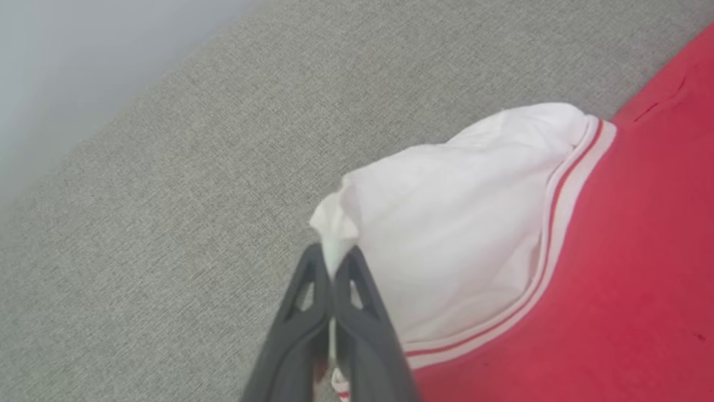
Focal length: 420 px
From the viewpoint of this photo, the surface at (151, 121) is 0.273 metres away.
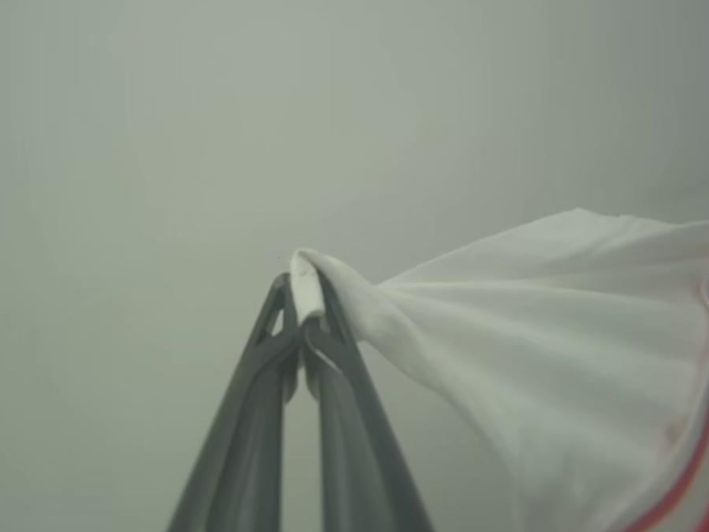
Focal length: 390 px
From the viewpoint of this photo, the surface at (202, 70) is 0.381 metres away.
